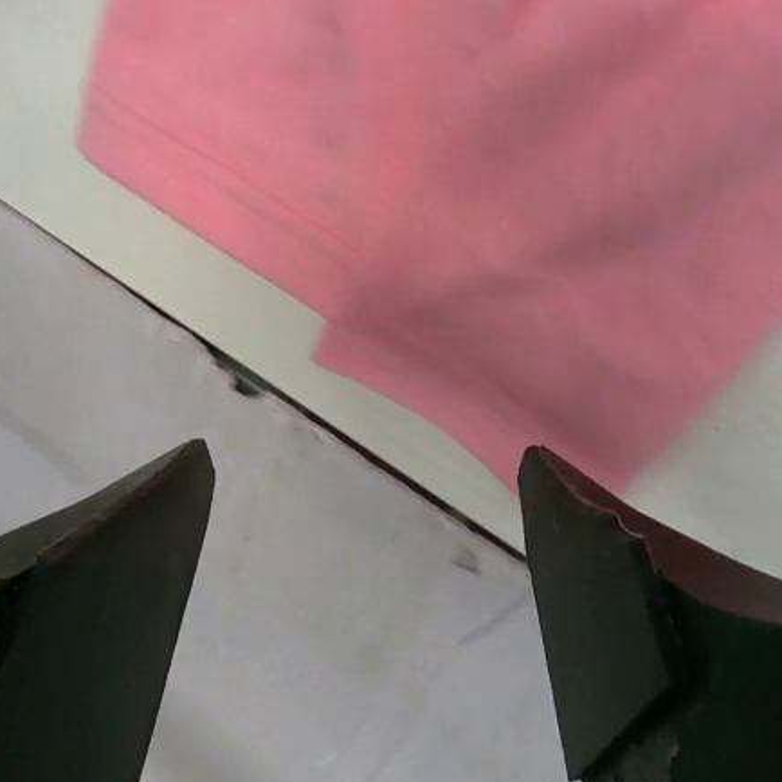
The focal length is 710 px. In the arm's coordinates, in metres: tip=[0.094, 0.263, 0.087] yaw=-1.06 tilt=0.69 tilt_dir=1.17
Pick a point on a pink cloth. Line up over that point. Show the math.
Pink cloth: pixel (557, 172)
Spot straight below the gripper: (481, 367)
Offset right in the image ≈ 0.018 m
Offset up in the image ≈ 0.056 m
Image right, in the arm's axes = (cos(yaw), sin(yaw)) = (cos(-1.06), sin(-1.06)) = (0.489, -0.872)
Image up, in the arm's axes = (-sin(yaw), cos(yaw)) = (0.872, 0.489)
Move = offset right × image right + offset up × image up = 0.018 × (0.489, -0.872) + 0.056 × (0.872, 0.489) = (0.058, 0.012) m
Goal = tip + move = (0.094, 0.263) + (0.058, 0.012) = (0.152, 0.275) m
Distance to move = √(0.058² + 0.012²) = 0.059 m
Lined up before moving (within 0.02 m)? 0.059 ≥ 0.02, so no
